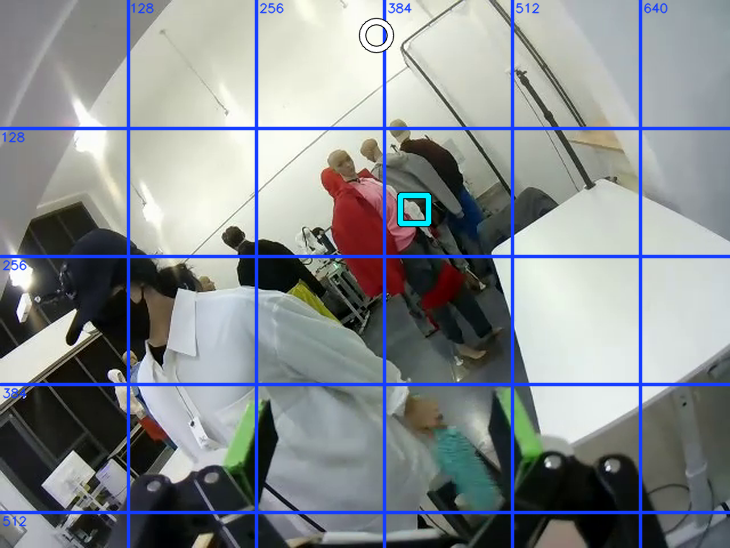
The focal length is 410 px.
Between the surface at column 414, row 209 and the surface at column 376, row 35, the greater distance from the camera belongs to the surface at column 376, row 35.
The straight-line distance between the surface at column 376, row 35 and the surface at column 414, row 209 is 246 cm.
